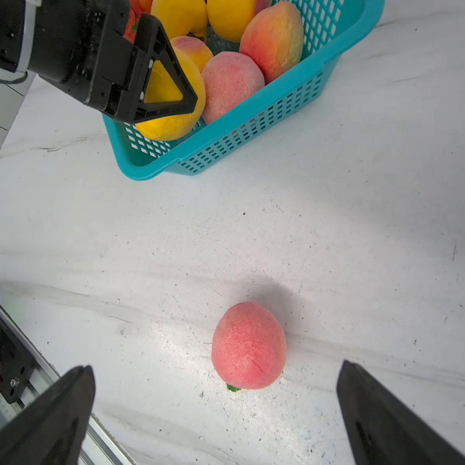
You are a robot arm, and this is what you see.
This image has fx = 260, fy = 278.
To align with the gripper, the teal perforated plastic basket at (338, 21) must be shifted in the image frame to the left.
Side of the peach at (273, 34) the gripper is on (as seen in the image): left
